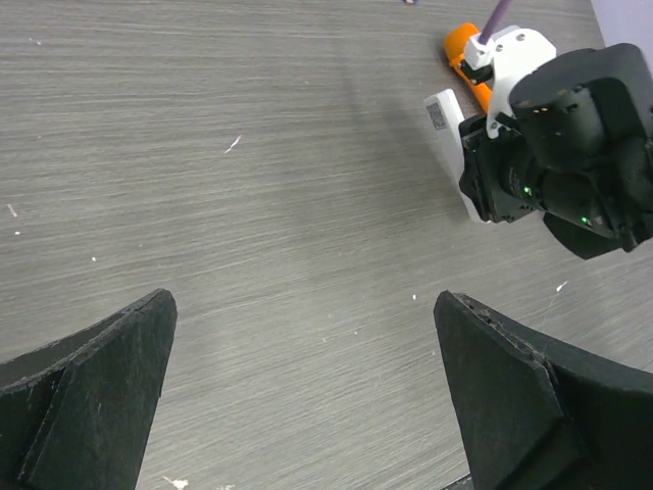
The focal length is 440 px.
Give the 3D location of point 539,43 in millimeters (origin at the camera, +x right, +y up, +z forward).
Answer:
(159, 151, 330)

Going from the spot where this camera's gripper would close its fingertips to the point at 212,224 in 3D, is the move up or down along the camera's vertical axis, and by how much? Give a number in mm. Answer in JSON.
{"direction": "up", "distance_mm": 37}

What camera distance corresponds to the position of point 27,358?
0.090 metres

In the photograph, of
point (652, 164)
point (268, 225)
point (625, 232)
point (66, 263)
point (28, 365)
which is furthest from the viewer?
point (268, 225)

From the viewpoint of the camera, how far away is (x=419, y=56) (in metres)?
0.546

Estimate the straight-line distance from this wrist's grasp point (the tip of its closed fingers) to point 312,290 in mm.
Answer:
273

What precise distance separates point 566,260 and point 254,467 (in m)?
0.469

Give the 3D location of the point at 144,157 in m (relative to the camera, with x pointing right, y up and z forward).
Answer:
(-0.158, 0.075, 0.378)

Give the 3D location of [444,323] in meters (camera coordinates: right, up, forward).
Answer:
(0.038, -0.026, 0.144)

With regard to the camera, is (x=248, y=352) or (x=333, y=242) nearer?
(x=248, y=352)

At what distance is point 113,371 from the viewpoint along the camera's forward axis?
0.321ft

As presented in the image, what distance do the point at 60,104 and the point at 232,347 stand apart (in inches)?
9.72

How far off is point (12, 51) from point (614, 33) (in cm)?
86.0

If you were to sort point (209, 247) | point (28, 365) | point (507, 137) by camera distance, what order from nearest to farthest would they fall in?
point (28, 365) → point (507, 137) → point (209, 247)

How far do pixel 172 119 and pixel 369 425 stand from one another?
33.7 centimetres

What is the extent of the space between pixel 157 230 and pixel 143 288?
50mm

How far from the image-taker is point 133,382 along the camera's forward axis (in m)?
0.108

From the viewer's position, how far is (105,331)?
4.15 inches

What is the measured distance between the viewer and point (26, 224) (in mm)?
330

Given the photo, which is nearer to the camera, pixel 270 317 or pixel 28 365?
pixel 28 365

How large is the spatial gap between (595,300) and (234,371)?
0.495 meters

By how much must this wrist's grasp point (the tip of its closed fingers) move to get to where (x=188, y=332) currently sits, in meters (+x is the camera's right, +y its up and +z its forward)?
(-0.111, -0.054, 0.216)

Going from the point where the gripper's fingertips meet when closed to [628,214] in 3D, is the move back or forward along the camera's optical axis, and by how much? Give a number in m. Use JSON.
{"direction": "forward", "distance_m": 0.132}

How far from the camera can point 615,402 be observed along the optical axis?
63mm

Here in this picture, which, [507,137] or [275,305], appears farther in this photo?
[275,305]

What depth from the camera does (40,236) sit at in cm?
33.3

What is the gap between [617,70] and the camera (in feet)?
0.779
